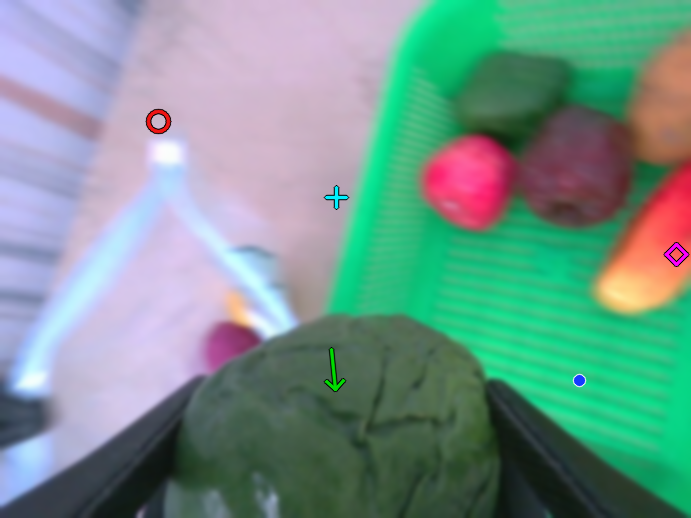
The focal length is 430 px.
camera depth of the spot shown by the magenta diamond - 26.0 centimetres.
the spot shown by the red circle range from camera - 61.2 centimetres.
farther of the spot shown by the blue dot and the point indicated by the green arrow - The spot shown by the blue dot.
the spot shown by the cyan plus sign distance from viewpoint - 44.2 centimetres.
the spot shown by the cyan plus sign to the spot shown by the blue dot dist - 27.0 centimetres.
